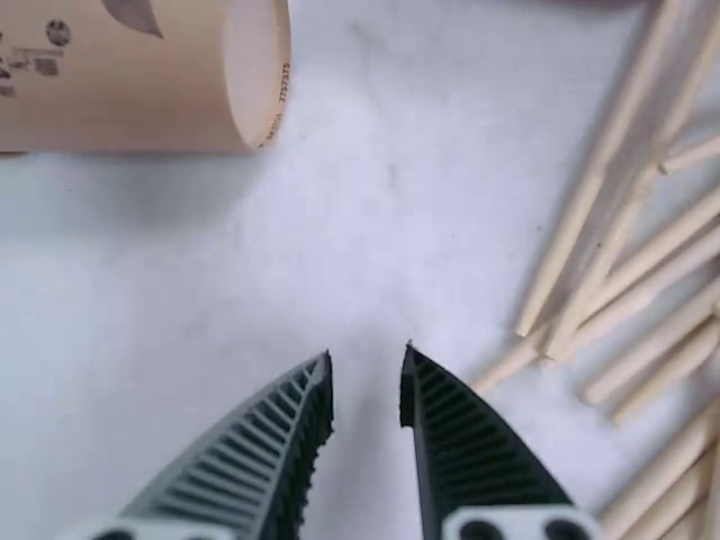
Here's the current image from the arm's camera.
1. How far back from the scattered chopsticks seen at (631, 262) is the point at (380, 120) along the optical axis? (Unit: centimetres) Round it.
around 3 centimetres
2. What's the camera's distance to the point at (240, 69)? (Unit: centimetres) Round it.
around 13 centimetres
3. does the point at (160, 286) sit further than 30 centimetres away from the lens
no
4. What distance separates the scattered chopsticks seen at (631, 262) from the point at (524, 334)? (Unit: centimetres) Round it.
around 3 centimetres
